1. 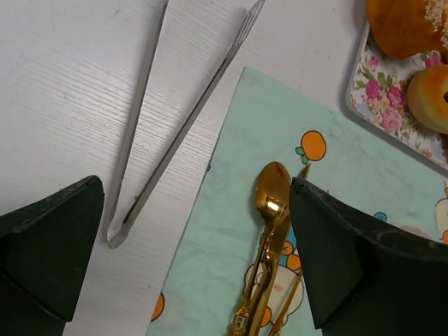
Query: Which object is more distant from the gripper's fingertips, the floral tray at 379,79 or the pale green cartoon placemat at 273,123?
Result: The floral tray
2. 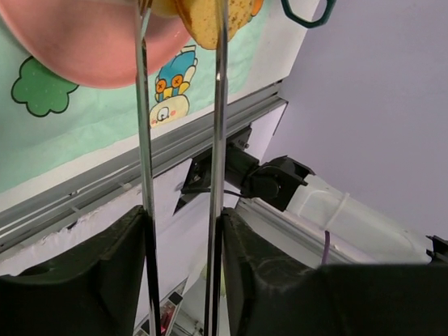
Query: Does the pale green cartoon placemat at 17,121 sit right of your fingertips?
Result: Nope
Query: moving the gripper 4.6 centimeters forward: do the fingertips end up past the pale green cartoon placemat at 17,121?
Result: Nope
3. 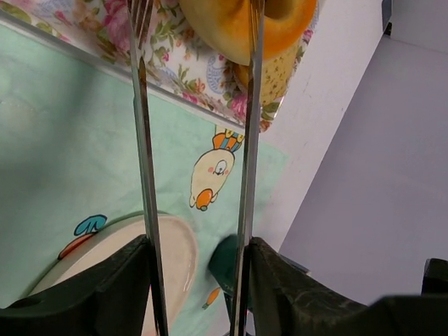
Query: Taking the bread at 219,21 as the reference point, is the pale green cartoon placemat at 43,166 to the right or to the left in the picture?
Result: Left
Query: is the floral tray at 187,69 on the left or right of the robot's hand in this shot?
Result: Left
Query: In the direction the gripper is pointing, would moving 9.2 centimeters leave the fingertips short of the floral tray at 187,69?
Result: Yep
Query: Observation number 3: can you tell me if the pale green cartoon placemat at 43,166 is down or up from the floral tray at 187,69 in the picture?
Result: Down
